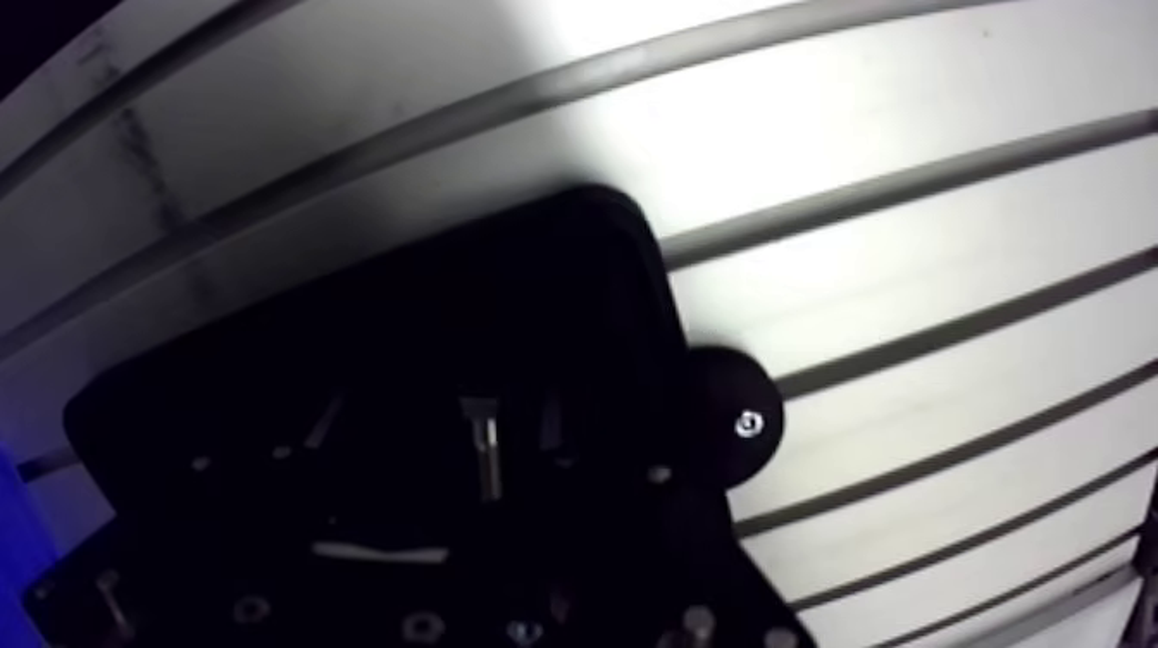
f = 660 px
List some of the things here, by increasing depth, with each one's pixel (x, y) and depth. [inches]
silver metal screw: [252, 609], 3.2 in
silver metal screw: [105, 585], 3.4 in
silver metal screw: [479, 412], 6.5 in
black round part: [736, 409], 7.0 in
silver metal screw: [748, 424], 7.0 in

